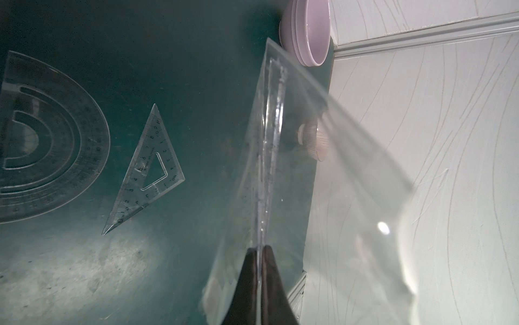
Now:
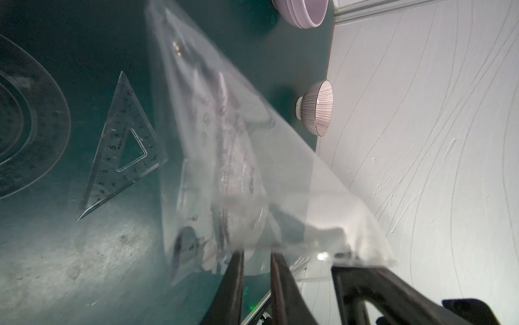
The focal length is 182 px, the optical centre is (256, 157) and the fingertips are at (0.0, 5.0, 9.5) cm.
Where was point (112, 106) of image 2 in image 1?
[143, 132]
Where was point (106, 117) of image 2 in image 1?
[138, 142]
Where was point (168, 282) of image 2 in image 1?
[174, 301]
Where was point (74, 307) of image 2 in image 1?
[89, 320]
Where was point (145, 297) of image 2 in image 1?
[152, 314]
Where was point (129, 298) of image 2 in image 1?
[137, 314]
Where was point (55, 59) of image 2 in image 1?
[104, 94]
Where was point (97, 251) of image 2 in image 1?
[116, 265]
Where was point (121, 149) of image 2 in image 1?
[146, 171]
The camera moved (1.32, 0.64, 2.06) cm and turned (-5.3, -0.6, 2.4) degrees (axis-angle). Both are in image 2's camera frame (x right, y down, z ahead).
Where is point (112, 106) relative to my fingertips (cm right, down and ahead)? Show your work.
In image 1: (143, 132)
Lens distortion: small
Without the rotation = (143, 132) rotated by (5.3, 0.6, -2.4) degrees = (143, 120)
Disparity in x = 143 - 112 = 31 px
Pixels from centre = 143 - 256 = -113 px
Depth = (focal length × move right - pixels from centre × move ahead) / disparity = (182 × 1.32 - (-113) × 2.06) / 31 = (240.24 - (-232.78)) / 31 = 473.02 / 31 = 15.3 cm
Right of the camera ≈ -12.1 cm
Down from the camera ≈ -4.0 cm
Offset = (right, down, depth) - fingertips = (-12.1, -4.0, 15.3) - (0.0, 5.0, 9.5) = (-12.1, -9.0, 5.8) cm
If I closed now, would that point be between the fingertips? no
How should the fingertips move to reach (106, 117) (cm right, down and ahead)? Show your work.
In image 1: (138, 142)
Lens distortion: small
Without the rotation = (138, 142) rotated by (5.3, 0.6, -2.4) degrees = (139, 130)
Disparity in x = 139 - 106 = 33 px
Pixels from centre = 139 - 256 = -117 px
Depth = (focal length × move right - pixels from centre × move ahead) / disparity = (182 × 1.32 - (-117) × 2.06) / 33 = (240.24 - (-241.02)) / 33 = 481.26 / 33 = 14.6 cm
Right of the camera ≈ -12.0 cm
Down from the camera ≈ -3.0 cm
Offset = (right, down, depth) - fingertips = (-12.0, -3.0, 14.6) - (0.0, 5.0, 9.5) = (-12.0, -8.0, 5.1) cm
If I closed now, would that point be between the fingertips? no
